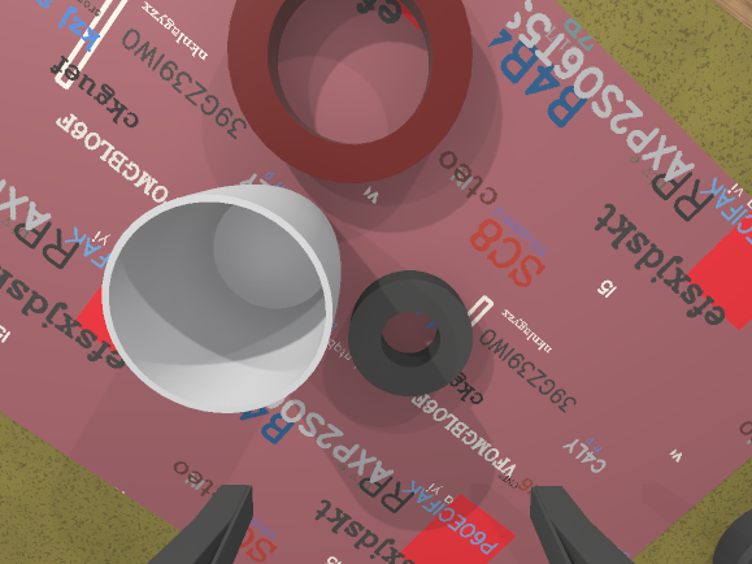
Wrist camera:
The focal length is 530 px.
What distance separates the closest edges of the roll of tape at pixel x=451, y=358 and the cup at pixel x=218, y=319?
1.6 cm
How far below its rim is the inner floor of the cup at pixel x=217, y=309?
9.6 cm
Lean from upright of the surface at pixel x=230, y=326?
6°
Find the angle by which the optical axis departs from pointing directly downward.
16°
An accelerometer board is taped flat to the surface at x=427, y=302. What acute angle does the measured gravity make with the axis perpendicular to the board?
0°
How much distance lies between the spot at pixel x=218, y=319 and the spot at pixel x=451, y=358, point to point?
12.3 cm
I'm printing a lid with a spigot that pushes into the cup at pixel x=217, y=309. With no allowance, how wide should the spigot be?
7.8 cm
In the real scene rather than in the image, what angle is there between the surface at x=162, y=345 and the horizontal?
89°
